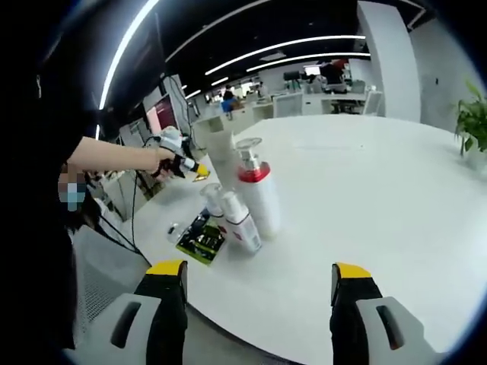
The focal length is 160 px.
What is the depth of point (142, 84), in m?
0.497
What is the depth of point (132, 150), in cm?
30.5
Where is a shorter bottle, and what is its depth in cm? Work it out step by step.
Location: (240, 224)
Endpoints: (228, 227), (251, 217)
Span in pixels = √((251 - 228)² + (227 - 217)²) = 25 px
True span ≈ 3.5 cm
Distance from the camera = focal length · true span / span in pixels = 160 · 3.5 / 25 = 22.4 cm
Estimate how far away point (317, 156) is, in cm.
47.2
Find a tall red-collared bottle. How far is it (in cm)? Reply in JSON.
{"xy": [256, 186], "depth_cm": 20.9}
